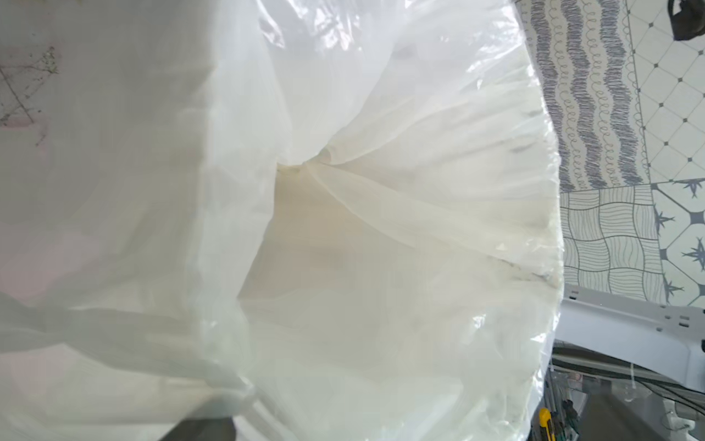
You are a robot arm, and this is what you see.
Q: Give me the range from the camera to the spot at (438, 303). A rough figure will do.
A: 9 inches.
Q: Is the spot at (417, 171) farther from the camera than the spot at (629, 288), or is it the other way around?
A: The spot at (629, 288).
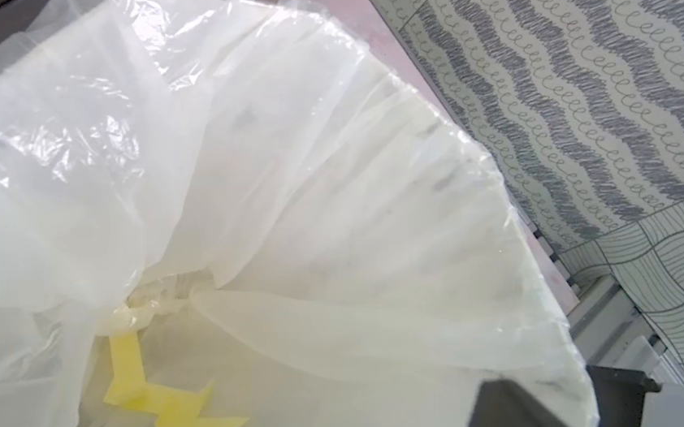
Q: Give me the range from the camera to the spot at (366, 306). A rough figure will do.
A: 11 inches.
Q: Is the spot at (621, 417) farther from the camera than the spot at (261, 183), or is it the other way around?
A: The spot at (621, 417).
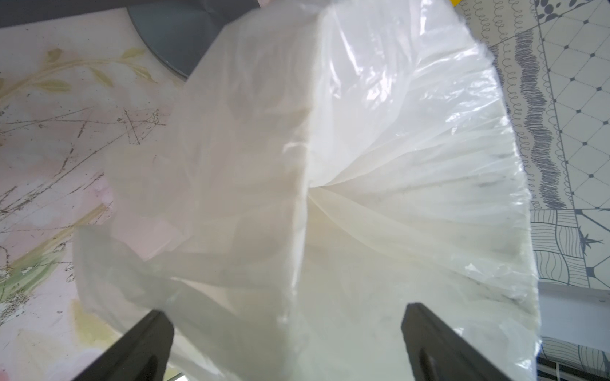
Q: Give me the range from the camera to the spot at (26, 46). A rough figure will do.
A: 9 inches.
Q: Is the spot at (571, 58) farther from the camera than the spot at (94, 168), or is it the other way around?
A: The spot at (571, 58).
